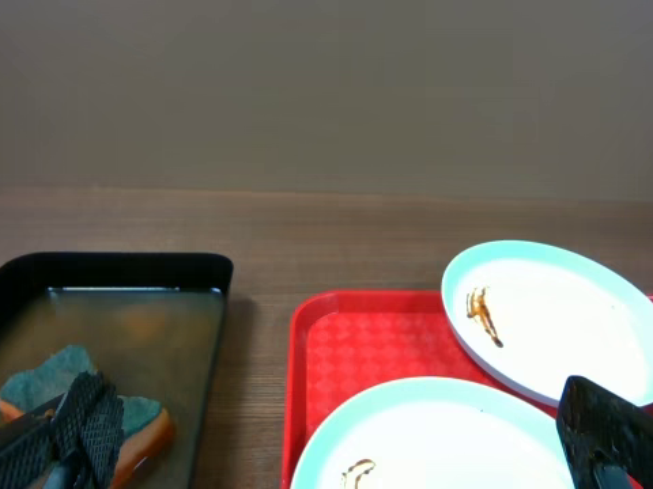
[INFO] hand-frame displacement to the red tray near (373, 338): 2.9 cm to the right, 15.3 cm down, 21.7 cm forward
